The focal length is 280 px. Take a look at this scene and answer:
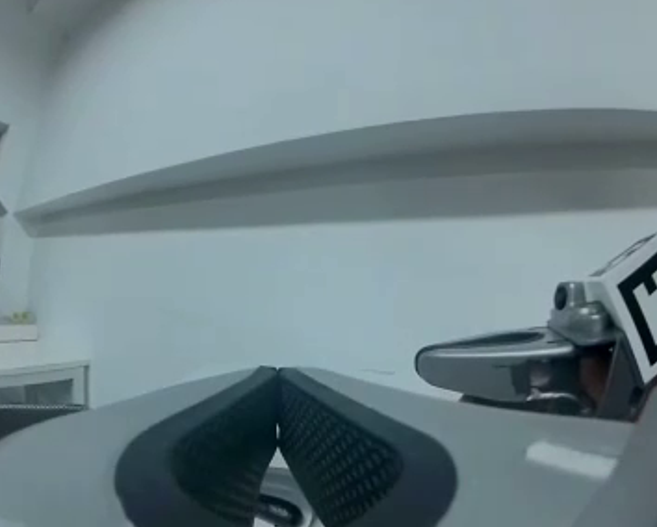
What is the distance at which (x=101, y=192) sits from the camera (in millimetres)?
899

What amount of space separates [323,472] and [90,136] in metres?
1.51

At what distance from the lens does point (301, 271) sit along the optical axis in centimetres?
73.6

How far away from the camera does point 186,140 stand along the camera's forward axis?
0.69 m

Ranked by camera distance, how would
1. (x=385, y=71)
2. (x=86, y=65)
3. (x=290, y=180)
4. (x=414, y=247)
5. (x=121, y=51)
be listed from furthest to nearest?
(x=86, y=65), (x=121, y=51), (x=290, y=180), (x=414, y=247), (x=385, y=71)

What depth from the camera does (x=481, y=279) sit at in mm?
615

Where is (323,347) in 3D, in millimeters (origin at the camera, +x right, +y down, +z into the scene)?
(-8, 212, 699)

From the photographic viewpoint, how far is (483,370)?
17.9cm

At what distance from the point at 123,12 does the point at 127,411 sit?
2242mm

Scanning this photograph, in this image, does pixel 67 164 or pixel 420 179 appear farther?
pixel 67 164

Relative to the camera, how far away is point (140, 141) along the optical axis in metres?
0.77

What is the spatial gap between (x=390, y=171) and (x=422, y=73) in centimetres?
24.9

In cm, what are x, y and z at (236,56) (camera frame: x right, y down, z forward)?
(-25.5, -62.0, 67.4)

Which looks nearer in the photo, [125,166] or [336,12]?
[336,12]

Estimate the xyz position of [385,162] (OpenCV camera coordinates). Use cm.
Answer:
(15.1, -25.8, 70.1)

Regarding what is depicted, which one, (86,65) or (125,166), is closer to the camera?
(125,166)

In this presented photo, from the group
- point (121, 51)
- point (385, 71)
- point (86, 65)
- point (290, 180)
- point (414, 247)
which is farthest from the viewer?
point (86, 65)

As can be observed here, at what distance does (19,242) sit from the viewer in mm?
1277

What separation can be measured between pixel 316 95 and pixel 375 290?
1.567 feet

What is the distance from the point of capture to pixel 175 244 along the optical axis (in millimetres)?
881

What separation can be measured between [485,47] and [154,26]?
4.477 feet

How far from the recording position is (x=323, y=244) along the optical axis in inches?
28.65

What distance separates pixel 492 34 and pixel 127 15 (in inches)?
75.12
